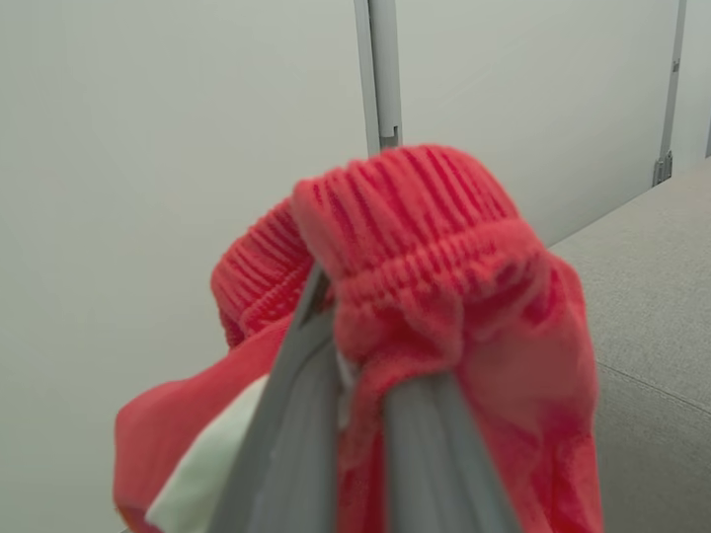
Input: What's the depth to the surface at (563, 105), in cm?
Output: 104.4 cm
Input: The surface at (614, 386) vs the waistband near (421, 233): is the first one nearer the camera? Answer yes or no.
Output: no
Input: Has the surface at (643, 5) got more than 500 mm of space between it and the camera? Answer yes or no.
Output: yes
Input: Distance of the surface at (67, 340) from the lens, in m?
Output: 0.572 m
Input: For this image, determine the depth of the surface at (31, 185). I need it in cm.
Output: 49.7 cm
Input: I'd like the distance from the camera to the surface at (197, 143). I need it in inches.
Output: 23.2 in
